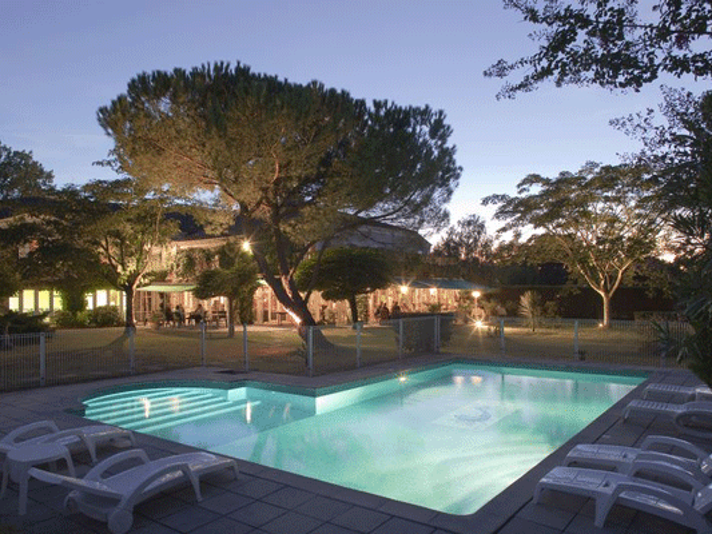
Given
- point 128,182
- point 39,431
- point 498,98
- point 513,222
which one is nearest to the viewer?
point 498,98

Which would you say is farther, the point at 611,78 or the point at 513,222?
the point at 513,222

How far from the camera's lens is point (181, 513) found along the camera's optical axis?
177 inches

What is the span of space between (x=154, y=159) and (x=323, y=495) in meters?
10.3

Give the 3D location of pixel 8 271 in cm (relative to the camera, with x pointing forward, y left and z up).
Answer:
(1884, 1167, -16)

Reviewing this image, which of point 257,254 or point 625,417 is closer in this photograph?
point 625,417

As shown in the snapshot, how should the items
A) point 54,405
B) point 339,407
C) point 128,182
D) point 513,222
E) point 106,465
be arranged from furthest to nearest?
1. point 513,222
2. point 128,182
3. point 339,407
4. point 54,405
5. point 106,465

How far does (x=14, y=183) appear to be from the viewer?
4338 cm

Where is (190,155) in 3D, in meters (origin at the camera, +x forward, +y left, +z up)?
(13.12, 3.87, 2.61)

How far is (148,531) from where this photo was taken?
13.6 feet

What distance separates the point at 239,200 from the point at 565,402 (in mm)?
8621

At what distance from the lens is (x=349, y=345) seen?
1326 centimetres

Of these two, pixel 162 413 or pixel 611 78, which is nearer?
pixel 611 78

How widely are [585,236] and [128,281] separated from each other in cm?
1729

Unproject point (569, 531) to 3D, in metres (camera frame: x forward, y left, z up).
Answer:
(4.09, -1.55, -1.92)

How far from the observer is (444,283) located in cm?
2512

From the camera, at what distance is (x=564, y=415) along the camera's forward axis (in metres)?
10.0

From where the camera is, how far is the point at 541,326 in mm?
14489

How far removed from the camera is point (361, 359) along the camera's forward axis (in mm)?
13360

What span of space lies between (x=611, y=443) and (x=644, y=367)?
6.76 m

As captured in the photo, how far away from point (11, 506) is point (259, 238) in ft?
35.8

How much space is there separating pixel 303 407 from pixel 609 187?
15414mm

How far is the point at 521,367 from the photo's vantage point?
13.8 m
